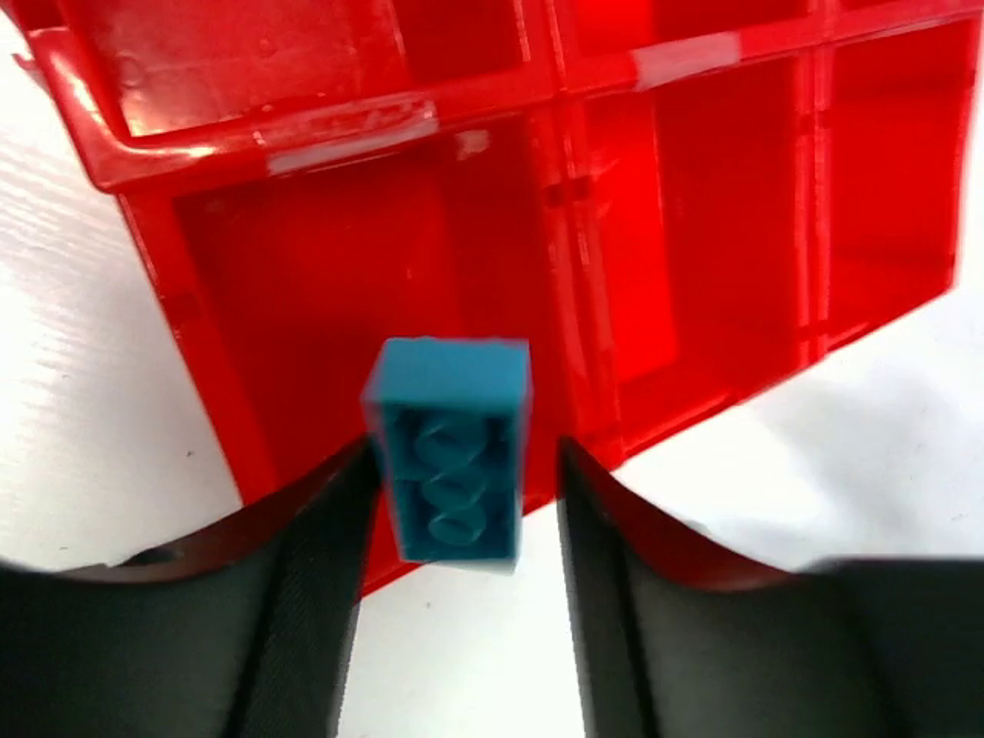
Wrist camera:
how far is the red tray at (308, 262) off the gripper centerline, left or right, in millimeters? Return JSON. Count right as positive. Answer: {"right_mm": -64}
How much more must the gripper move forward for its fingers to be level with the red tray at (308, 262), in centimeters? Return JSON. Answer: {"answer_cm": 9.5}
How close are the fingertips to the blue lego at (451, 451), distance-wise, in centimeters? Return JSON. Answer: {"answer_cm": 1.3}
